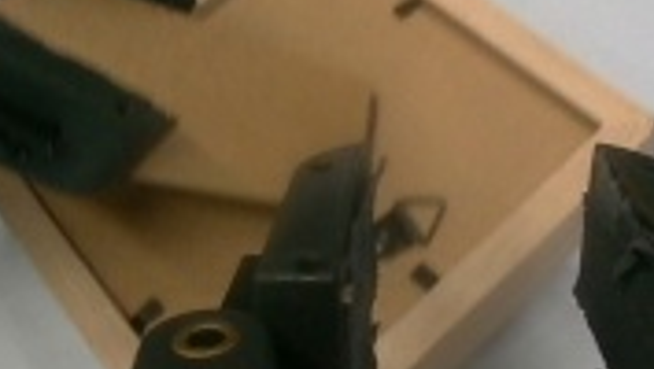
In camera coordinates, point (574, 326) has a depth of 0.200 meters.
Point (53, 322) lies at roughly 0.211 meters from the camera.
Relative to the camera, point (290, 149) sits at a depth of 0.174 meters.
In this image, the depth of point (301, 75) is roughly 0.183 meters.
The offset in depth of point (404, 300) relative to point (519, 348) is -0.034 meters.
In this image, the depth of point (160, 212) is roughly 0.184 meters.
